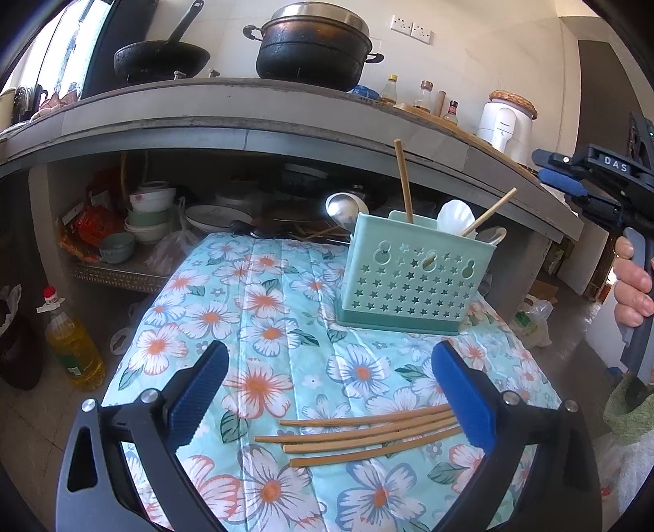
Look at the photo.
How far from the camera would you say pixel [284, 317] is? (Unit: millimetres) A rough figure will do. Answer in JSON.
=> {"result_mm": 293}
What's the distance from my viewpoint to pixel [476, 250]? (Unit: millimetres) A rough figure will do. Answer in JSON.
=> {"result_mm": 268}
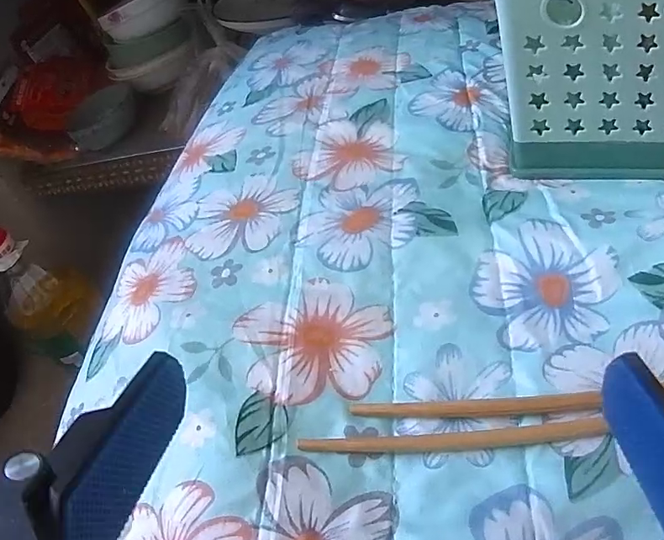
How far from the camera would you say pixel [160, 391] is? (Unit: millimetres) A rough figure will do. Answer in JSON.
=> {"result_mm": 106}
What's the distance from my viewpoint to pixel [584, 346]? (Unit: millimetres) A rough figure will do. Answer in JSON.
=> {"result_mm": 194}
